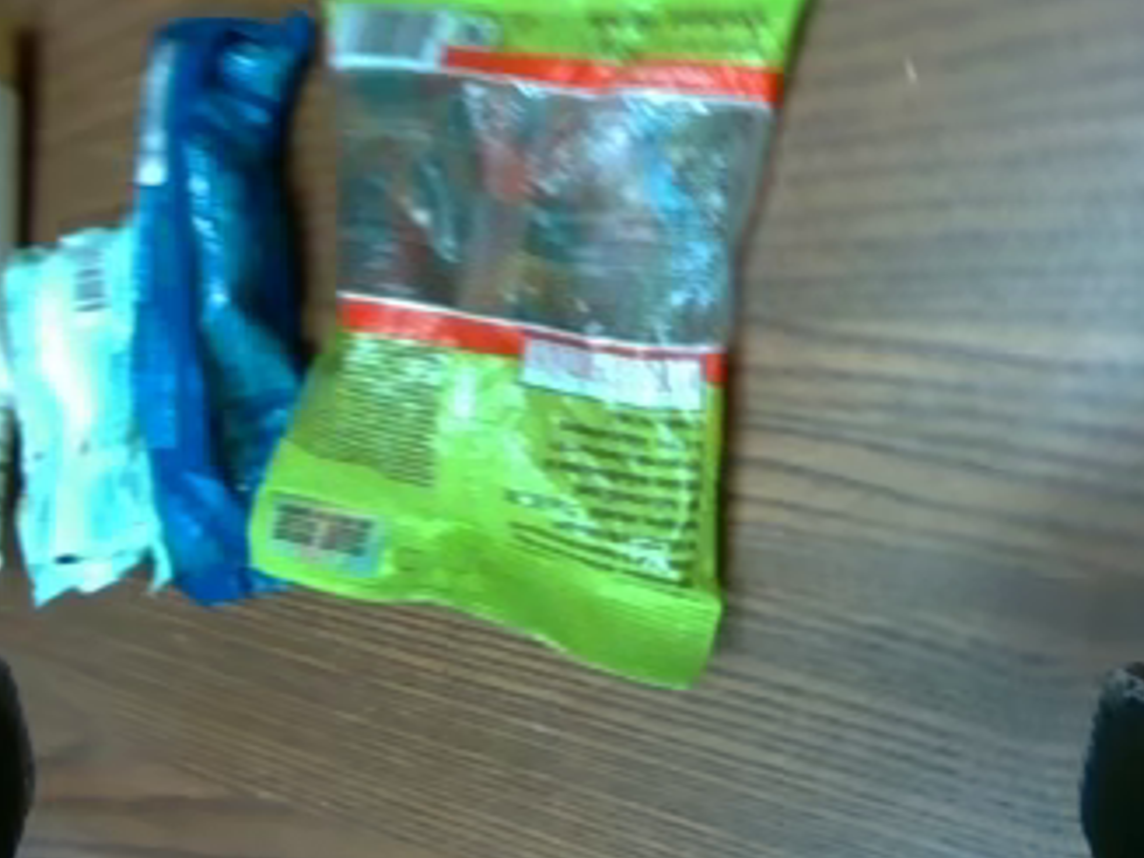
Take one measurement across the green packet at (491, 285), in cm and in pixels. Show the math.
Real size ≈ 10.6 cm
Opposite edges: (342, 264), (730, 320)
Size in the image = √((730 - 342)² + (320 - 264)²) = 392 px
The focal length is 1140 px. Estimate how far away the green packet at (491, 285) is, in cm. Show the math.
Depth = focal length × real size / size in the image = 1140 × 10.6 / 392 = 30.8 cm
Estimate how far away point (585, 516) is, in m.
0.282
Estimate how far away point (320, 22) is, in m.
0.367
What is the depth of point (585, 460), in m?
0.285
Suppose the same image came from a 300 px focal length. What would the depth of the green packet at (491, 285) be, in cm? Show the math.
Depth = focal length × real size / size in the image = 300 × 10.6 / 392 = 8.1 cm
